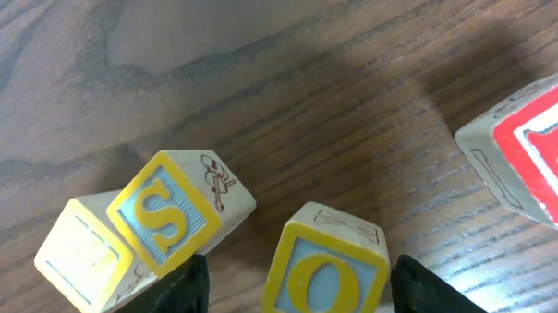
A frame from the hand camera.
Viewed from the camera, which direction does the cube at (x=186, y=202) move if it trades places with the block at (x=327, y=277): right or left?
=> Right
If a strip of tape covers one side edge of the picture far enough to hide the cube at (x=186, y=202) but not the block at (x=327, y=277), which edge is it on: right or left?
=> Left
